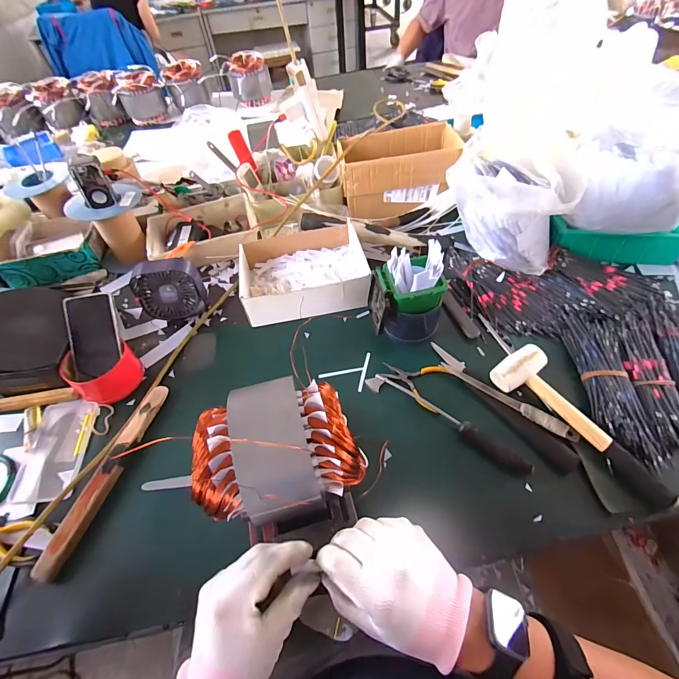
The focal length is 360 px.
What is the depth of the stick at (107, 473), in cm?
52.2
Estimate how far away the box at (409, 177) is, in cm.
86.0
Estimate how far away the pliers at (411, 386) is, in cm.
59.1
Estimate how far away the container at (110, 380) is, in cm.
60.5
